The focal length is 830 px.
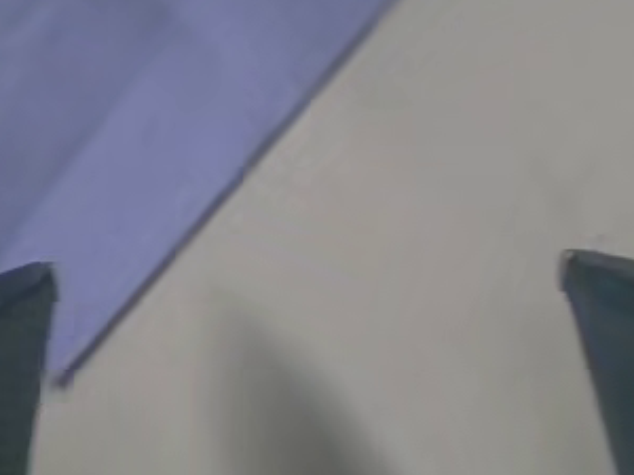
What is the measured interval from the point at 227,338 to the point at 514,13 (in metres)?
0.067

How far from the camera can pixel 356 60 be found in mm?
137

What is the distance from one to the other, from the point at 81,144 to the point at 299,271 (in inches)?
2.07

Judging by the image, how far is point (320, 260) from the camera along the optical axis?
12.7cm

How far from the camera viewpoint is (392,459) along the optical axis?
112 mm

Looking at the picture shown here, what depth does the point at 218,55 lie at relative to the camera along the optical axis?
0.147m

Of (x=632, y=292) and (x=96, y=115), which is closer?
(x=632, y=292)

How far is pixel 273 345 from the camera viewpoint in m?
0.124

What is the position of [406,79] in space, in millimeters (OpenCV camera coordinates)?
(14, -25, 132)

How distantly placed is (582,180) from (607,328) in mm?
31

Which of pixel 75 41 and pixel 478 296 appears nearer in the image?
pixel 478 296

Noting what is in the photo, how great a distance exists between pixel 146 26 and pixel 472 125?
0.067 m

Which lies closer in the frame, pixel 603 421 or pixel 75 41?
pixel 603 421

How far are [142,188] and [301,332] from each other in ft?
0.134

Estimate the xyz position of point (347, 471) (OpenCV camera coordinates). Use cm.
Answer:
(0.4, 3.1, 11.3)

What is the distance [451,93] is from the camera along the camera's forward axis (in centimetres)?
12.9

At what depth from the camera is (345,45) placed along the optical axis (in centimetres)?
13.9

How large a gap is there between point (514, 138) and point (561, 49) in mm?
16

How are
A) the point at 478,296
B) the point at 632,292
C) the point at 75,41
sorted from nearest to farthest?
the point at 632,292
the point at 478,296
the point at 75,41

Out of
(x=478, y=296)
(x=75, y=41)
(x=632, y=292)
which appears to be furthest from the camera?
(x=75, y=41)

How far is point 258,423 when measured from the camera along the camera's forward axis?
12.0 centimetres

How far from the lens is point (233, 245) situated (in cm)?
13.3

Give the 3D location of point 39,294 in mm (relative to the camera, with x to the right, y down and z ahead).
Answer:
(-31, 6, 90)
